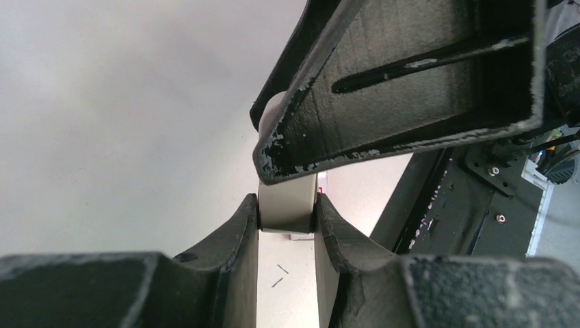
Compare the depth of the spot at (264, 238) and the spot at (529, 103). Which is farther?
The spot at (264, 238)

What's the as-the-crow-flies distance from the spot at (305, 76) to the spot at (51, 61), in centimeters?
32.4 cm

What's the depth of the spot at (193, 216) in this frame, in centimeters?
26.8 cm

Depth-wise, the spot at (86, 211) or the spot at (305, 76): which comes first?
The spot at (305, 76)

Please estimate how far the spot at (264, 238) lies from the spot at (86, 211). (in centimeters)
15.5 cm

